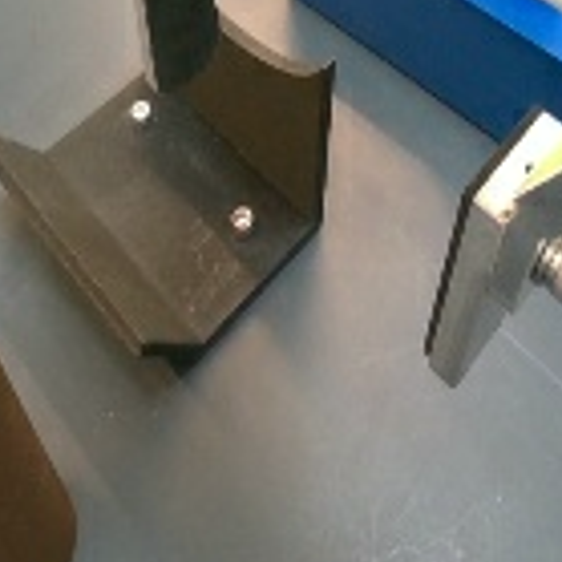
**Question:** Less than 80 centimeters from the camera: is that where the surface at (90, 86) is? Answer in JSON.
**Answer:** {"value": true}

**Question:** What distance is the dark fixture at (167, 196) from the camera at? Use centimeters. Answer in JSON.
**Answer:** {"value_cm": 30.3}

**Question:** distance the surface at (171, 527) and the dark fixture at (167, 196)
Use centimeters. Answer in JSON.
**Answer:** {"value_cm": 12.0}

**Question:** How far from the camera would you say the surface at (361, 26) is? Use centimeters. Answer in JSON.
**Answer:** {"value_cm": 35.6}

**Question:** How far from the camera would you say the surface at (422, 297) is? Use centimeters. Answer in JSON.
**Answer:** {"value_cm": 28.7}

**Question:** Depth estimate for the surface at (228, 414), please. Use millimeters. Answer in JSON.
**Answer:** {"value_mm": 260}

